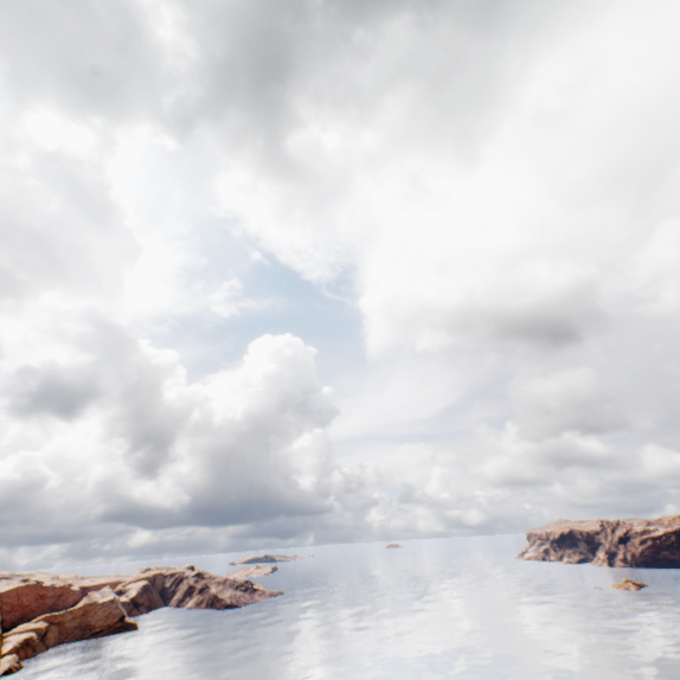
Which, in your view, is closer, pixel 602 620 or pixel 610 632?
pixel 610 632

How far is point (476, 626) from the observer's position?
258 feet

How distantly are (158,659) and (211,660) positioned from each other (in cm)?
1135

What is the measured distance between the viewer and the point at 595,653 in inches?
2369

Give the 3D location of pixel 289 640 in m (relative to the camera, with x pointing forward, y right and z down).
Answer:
(77.20, -10.46, 60.11)

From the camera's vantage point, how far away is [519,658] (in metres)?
60.1

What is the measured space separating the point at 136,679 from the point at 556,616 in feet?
264

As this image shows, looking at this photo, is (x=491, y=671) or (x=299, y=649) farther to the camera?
(x=299, y=649)

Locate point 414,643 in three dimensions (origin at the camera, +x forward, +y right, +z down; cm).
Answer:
(7002, 1300, 5457)

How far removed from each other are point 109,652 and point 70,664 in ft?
24.7

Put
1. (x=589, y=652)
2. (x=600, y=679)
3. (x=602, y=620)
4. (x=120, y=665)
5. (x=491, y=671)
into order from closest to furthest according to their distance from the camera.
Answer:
1. (x=600, y=679)
2. (x=491, y=671)
3. (x=589, y=652)
4. (x=120, y=665)
5. (x=602, y=620)

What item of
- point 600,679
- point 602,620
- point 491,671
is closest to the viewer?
point 600,679

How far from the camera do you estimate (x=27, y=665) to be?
7170 cm

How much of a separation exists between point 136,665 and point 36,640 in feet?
98.4

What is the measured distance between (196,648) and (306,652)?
2374cm

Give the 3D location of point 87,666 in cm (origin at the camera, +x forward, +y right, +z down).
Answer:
(6889, -4630, 5923)

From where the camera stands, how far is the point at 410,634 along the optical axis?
76.0 meters

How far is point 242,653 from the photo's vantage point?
70759 mm

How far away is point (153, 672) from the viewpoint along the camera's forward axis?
63.7 metres

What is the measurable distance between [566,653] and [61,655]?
309 ft

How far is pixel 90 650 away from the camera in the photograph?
3086 inches

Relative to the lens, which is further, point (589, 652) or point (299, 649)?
point (299, 649)

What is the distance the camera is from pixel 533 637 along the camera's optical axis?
6920 centimetres
